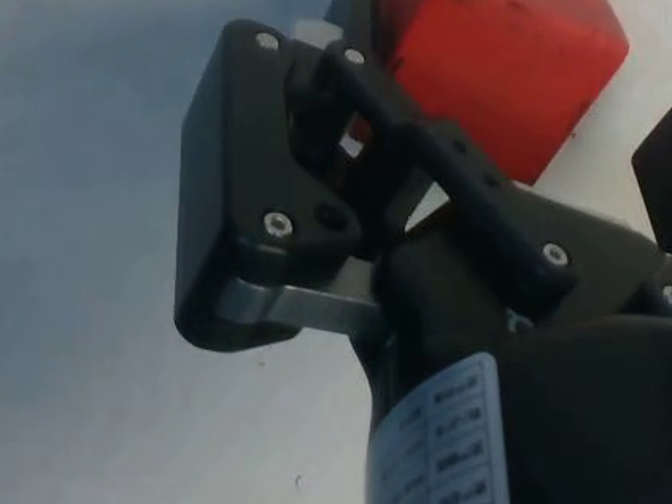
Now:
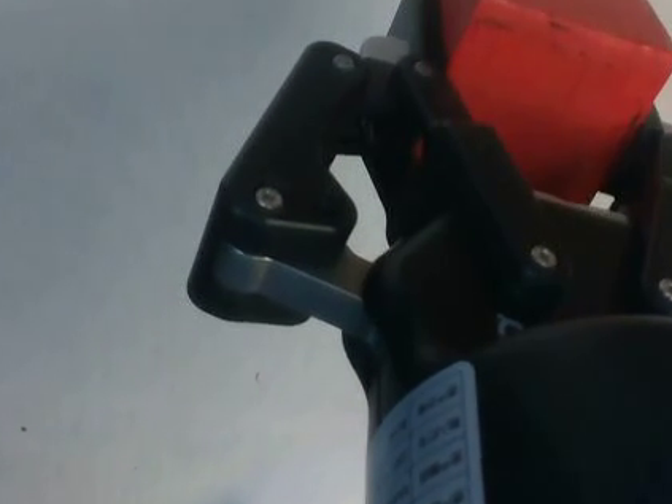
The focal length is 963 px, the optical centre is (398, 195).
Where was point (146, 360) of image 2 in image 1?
[159, 447]
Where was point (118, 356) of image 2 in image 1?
[121, 439]
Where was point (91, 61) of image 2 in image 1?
[185, 42]
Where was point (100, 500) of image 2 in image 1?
out of view
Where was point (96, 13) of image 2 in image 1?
out of view
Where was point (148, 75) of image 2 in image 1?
hidden
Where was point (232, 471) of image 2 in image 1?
out of view
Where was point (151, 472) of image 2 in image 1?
out of view
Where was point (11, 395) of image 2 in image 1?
out of view
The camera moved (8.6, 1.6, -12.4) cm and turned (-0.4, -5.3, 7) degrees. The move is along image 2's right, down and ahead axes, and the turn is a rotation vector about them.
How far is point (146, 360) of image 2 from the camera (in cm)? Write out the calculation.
Same point in image 1: (159, 447)
Lens distortion: small
Corrected for the turn = (159, 447) rotated by (0.4, 5.3, -7) degrees = (283, 457)
Disparity in x = 283 - 146 = 137 px
Pixels from centre = 283 - 398 = -115 px
Depth = (focal length * move right - pixels from centre * move ahead) / disparity = (963 * 8.6 - (-115) * (-12.4)) / 137 = (8281.8 - 1426) / 137 = 6855.8 / 137 = 50.0 cm
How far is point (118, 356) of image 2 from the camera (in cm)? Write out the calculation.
Same point in image 1: (121, 439)
Lens distortion: small
Corrected for the turn = (121, 439) rotated by (0.4, 5.3, -7) degrees = (246, 453)
Disparity in x = 246 - 118 = 128 px
Pixels from centre = 246 - 398 = -152 px
Depth = (focal length * move right - pixels from centre * move ahead) / disparity = (963 * 8.6 - (-152) * (-12.4)) / 128 = (8281.8 - 1884.8) / 128 = 6397 / 128 = 50.0 cm
